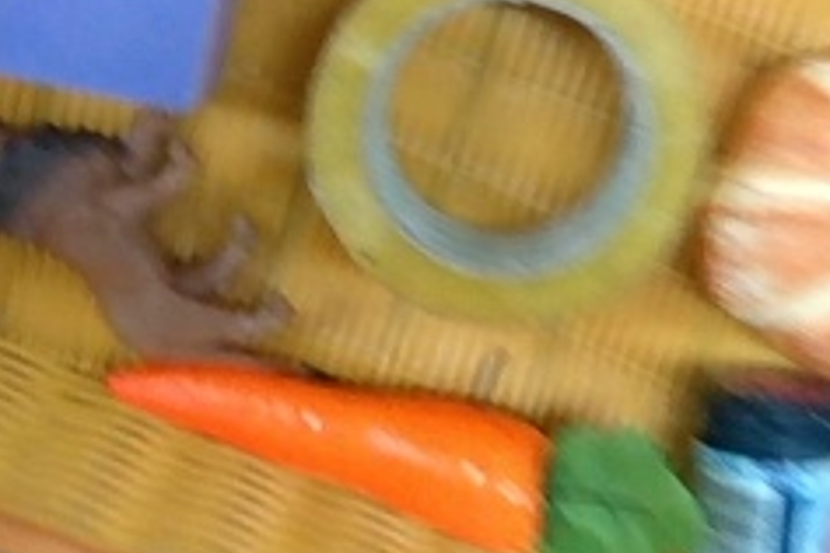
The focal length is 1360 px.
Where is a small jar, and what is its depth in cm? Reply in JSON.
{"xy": [772, 467], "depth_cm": 39.6}
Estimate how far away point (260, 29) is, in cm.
42.4
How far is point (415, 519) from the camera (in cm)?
43.2
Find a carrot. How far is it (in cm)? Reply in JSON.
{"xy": [446, 460], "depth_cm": 41.3}
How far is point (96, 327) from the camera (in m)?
0.436
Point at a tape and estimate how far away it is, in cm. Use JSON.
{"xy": [464, 267], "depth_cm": 39.0}
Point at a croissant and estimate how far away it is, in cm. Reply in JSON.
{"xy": [814, 257], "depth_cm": 38.3}
